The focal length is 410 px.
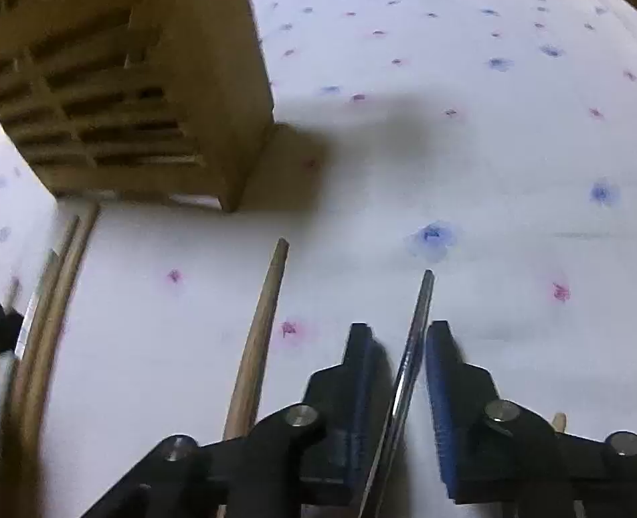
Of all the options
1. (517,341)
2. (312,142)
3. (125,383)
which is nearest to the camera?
(517,341)

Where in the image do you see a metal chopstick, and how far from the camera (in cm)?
(423,300), 13.0 cm

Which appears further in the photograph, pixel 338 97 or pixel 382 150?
pixel 338 97

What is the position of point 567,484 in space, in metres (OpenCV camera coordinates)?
(0.041, 0.041, 0.054)

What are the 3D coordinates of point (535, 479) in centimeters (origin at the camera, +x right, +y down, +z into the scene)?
(3.6, 4.0, 5.8)

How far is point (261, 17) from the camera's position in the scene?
0.966 ft

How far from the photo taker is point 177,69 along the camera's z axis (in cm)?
12.2

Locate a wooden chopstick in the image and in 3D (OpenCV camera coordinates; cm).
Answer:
[266, 313], at (-1.8, 1.9, 14.1)

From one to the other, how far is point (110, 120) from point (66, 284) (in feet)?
0.26

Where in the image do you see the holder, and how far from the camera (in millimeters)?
(132, 65), 119 millimeters

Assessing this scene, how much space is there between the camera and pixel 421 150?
168 millimetres

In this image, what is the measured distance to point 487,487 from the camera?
64 millimetres

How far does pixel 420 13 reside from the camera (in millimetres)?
250

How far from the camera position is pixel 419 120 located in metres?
0.18

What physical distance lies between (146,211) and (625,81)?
0.26m

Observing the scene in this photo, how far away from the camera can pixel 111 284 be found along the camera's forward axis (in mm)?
164

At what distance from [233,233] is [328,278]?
4.7cm

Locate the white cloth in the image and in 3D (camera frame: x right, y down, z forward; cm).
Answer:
(587, 106), at (13.2, -7.6, 16.3)

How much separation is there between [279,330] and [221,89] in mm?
93

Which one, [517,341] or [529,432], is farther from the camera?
[517,341]

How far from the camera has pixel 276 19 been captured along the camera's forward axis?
287 millimetres
